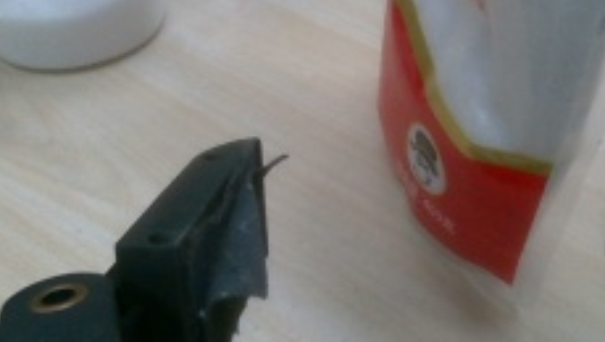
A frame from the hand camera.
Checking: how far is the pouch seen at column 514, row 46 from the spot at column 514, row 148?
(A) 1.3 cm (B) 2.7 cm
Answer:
(B) 2.7 cm
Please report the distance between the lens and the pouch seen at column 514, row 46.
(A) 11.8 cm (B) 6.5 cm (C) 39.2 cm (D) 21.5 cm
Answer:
(A) 11.8 cm
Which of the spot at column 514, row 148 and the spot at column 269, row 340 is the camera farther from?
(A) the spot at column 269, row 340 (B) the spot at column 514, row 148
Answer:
(A) the spot at column 269, row 340
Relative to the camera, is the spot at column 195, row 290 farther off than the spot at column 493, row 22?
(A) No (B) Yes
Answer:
(A) No
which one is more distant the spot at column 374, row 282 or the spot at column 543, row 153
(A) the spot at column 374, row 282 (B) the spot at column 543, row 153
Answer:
(A) the spot at column 374, row 282
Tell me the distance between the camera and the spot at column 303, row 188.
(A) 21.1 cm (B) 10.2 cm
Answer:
(A) 21.1 cm
